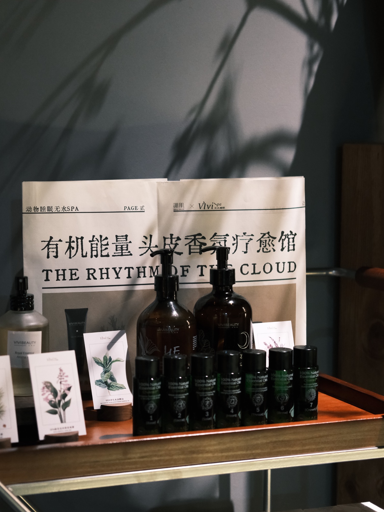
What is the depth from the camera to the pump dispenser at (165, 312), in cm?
142.0
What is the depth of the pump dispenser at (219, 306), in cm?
145.1
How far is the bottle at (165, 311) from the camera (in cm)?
142.0
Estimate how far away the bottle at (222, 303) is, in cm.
145.1
